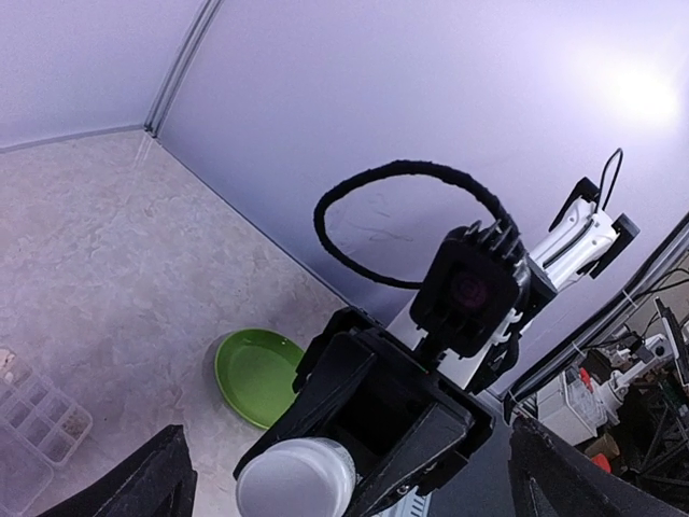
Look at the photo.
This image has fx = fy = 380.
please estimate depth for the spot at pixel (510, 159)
606 mm
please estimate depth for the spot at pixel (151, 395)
351 mm
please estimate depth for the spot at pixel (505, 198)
632 mm
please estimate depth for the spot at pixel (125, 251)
470 mm
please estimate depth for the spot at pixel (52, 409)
267 mm
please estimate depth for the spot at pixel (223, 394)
395 mm
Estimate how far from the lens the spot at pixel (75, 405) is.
287 mm
